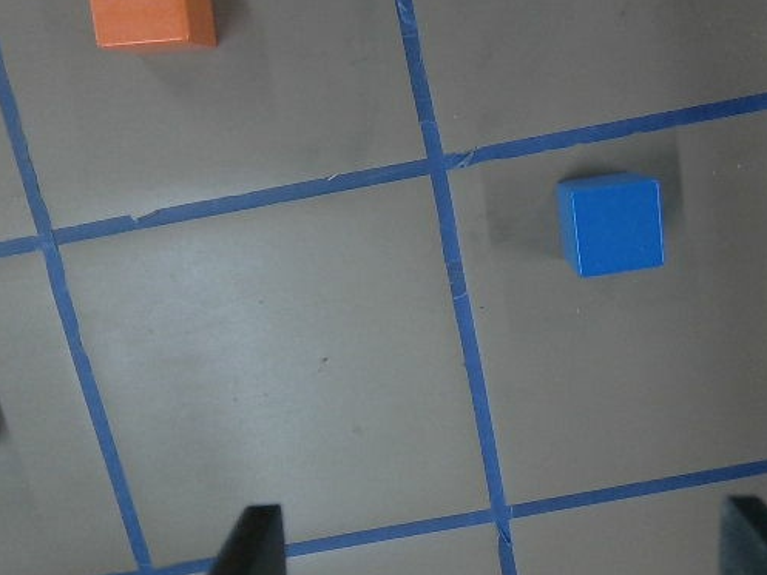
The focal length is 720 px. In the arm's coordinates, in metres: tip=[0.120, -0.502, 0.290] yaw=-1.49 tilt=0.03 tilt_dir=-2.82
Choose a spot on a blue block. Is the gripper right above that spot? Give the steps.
Blue block: pixel (607, 211)
Where the gripper would land: (461, 286)
Error right in the image: about 0.078 m
Error up in the image: about 0.048 m
Image right, in the arm's axes = (cos(yaw), sin(yaw)) = (cos(-1.49), sin(-1.49)) = (0.081, -0.997)
Image up, in the arm's axes = (-sin(yaw), cos(yaw)) = (0.997, 0.081)
Move = error right * image right + error up * image up = 0.078 * (0.081, -0.997) + 0.048 * (0.997, 0.081) = (0.054, -0.074) m
New position = tip + move = (0.120, -0.502) + (0.054, -0.074) = (0.174, -0.576) m
Distance to move = sqrt(0.054^2 + (-0.074)^2) = 0.092 m
Lined up (within 0.02 m)? 0.092 >= 0.02, so no
